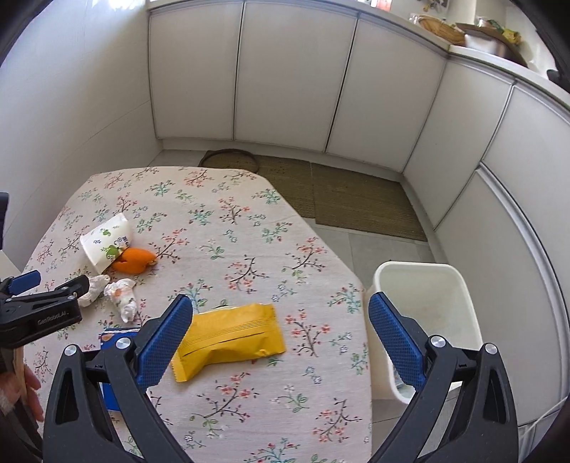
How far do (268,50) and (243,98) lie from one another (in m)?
0.222

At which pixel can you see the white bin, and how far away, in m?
(424,321), 0.392 m

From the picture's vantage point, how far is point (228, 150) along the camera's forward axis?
947 mm

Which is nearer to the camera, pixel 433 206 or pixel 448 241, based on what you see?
pixel 448 241

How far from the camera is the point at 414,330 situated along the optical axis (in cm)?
7.2

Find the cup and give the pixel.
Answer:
[105, 242]

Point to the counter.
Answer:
(484, 56)

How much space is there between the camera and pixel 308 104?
743mm

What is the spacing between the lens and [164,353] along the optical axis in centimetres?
7.2

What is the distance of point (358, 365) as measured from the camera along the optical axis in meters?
0.211

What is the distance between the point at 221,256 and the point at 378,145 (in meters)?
0.858

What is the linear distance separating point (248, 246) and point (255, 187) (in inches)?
5.32

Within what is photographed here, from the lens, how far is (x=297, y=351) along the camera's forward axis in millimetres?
222

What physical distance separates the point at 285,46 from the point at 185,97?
0.453 meters

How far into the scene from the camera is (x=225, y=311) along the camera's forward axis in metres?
0.230

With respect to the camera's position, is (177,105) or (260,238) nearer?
(260,238)

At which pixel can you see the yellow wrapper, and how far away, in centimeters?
(232, 340), 20.0 centimeters

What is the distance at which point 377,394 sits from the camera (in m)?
0.211

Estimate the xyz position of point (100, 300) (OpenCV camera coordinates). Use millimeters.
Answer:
(-245, 89, 215)

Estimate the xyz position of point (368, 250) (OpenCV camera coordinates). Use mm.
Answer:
(288, 48, 687)
